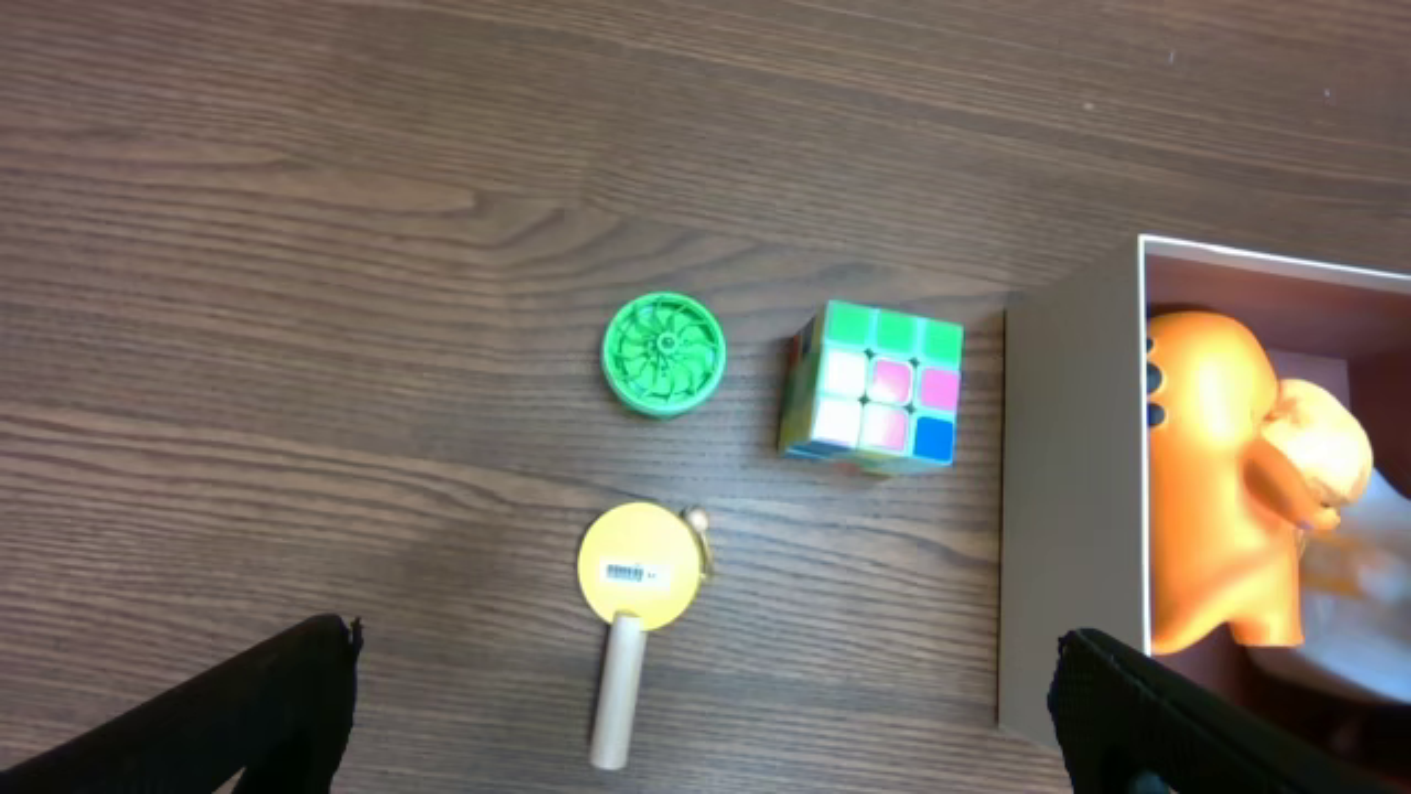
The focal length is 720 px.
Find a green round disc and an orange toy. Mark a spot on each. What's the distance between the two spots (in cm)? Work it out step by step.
Green round disc: at (664, 342), depth ≈ 29.8 cm
Orange toy: at (1231, 497), depth ≈ 27.4 cm
Offset across the image ≈ 22.9 cm
Depth offset = 29.8 − 27.4 = 2.4 cm
Distance = √(offset across the image² + depth offset²) = √(22.9² + 2.4²) = 23.0 cm
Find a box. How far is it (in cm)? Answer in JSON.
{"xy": [1326, 312], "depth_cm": 29.7}
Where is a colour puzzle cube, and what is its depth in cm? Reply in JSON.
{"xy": [874, 356], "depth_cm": 27.3}
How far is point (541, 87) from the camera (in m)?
0.336
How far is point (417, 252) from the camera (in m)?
0.314
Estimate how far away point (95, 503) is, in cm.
27.8
